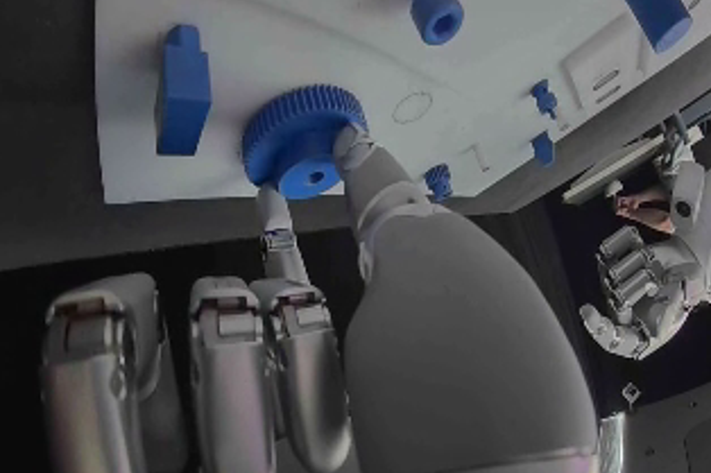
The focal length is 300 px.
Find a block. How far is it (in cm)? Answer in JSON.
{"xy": [182, 84], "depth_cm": 6.5}
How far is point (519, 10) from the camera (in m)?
0.093
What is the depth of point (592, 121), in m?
0.293
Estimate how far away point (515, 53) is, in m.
0.122
